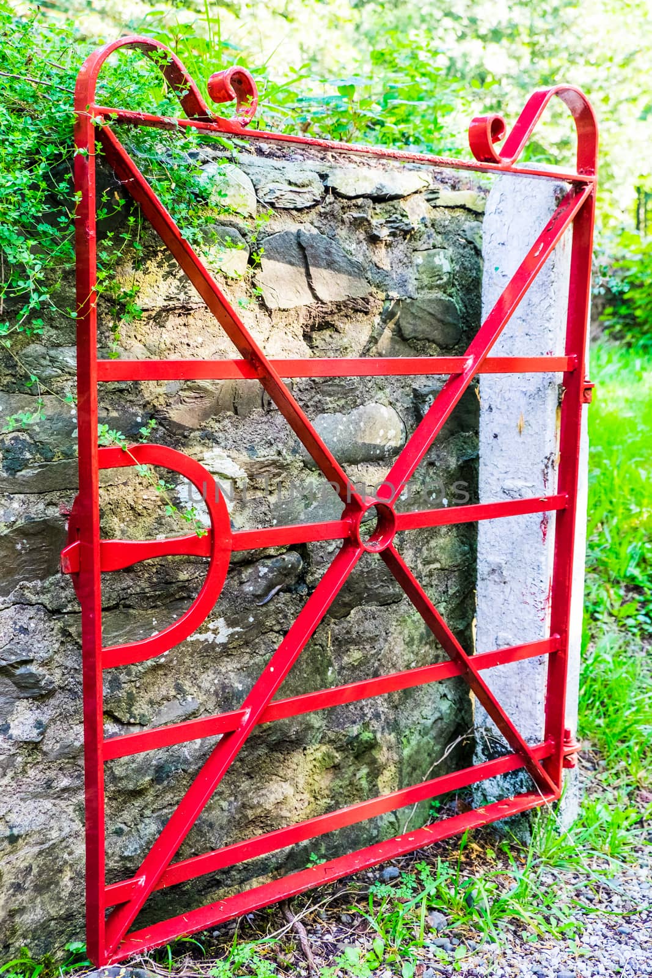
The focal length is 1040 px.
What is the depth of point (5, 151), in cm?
132.9
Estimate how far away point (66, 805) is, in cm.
155.5
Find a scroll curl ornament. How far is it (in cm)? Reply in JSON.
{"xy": [178, 81], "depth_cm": 142.3}
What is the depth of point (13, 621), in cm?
148.6
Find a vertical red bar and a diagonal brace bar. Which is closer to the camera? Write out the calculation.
Vertical red bar: pixel (88, 537), depth ≈ 137.7 cm
Diagonal brace bar: pixel (233, 742), depth ≈ 152.2 cm
Depths: 137.7 < 152.2
Answer: vertical red bar
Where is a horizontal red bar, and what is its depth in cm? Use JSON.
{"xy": [296, 532], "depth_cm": 153.5}
